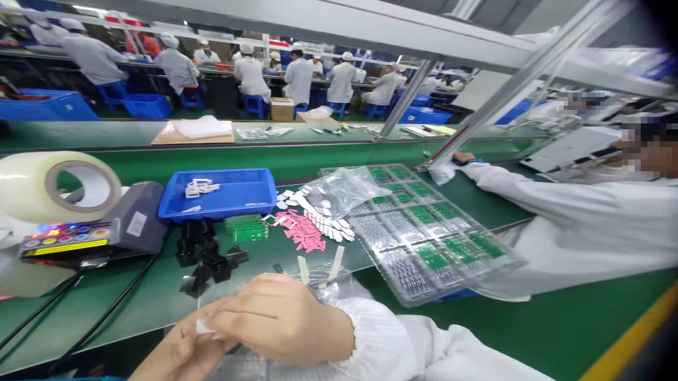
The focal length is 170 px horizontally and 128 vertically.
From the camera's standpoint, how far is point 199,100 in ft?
8.15

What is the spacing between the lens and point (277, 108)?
9.265ft

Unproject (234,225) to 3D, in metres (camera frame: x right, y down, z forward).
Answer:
(-0.247, 0.112, 0.361)

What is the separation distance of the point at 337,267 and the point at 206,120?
1.11m

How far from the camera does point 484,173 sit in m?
0.85

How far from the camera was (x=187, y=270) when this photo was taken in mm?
277

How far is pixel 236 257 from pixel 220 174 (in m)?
0.31

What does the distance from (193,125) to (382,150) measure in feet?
3.51

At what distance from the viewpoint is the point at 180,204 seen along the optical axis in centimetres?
35.4

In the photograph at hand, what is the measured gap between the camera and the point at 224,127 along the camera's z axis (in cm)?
77.2

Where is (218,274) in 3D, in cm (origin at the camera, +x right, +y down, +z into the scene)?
(-22.9, 21.5, 28.3)

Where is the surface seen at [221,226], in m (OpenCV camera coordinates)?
(-0.280, 0.116, 0.356)

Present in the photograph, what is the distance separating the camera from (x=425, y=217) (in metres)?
0.60

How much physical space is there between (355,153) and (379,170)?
0.37m

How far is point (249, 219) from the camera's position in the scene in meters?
0.38

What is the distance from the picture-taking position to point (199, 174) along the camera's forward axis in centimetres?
40.1
